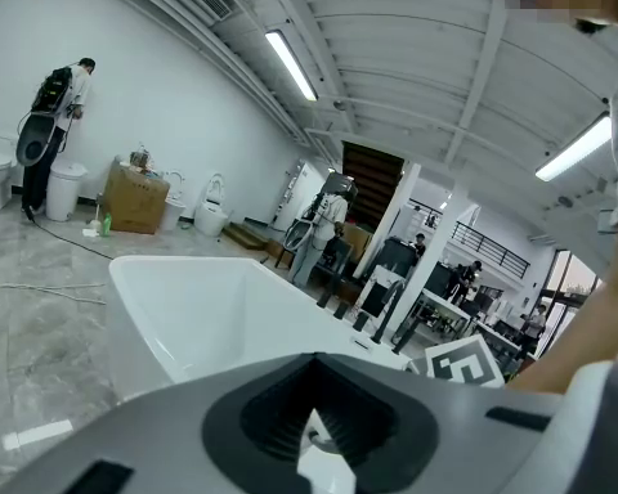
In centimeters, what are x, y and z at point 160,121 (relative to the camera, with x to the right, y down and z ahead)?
(-219.0, -190.0, 222.0)

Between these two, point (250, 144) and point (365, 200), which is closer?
point (250, 144)

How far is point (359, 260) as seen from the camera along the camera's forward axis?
140.73 inches

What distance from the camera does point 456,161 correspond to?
2741 mm

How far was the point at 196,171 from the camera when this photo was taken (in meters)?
3.148

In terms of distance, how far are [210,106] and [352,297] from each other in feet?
13.798

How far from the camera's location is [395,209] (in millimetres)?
3698

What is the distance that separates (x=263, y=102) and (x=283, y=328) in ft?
13.668

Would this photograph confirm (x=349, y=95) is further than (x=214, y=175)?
No

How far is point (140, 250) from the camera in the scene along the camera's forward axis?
5.906 feet

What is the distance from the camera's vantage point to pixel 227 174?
3714mm

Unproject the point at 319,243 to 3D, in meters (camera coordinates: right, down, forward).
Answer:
(0.167, -0.051, 2.969)

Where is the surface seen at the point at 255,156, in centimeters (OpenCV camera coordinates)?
(-118.4, -203.7, 408.7)

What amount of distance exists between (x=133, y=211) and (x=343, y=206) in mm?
2870

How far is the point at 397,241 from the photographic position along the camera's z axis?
11.206ft

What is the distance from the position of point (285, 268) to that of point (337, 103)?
292.1 centimetres

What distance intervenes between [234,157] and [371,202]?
340.7 cm

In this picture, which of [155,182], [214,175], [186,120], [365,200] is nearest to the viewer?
[155,182]

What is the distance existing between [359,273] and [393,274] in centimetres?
79.7

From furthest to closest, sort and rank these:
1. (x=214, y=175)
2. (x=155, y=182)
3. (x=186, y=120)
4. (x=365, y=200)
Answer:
(x=365, y=200), (x=214, y=175), (x=186, y=120), (x=155, y=182)

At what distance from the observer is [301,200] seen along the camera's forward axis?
5.736m

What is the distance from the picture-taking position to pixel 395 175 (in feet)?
13.199

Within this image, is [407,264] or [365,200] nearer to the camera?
[407,264]
